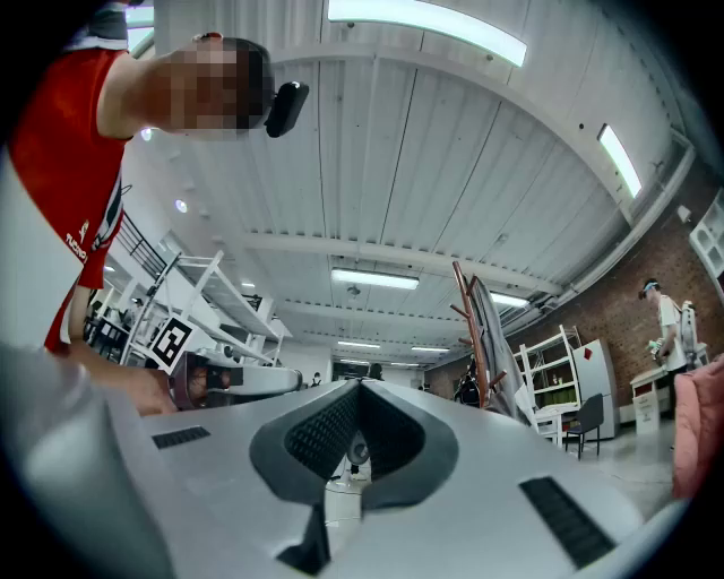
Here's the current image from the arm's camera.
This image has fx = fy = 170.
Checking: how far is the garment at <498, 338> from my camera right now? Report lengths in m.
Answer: About 0.53 meters
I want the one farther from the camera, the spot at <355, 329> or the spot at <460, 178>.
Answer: The spot at <355, 329>
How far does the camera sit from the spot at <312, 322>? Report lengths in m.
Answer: About 4.25 meters
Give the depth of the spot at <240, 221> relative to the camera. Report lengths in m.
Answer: About 1.96 meters
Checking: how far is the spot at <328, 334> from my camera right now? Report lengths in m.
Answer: About 4.70 meters
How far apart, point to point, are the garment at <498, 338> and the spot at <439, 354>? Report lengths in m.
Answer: About 5.22 meters
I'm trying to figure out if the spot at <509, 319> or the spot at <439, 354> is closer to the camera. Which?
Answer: The spot at <509, 319>
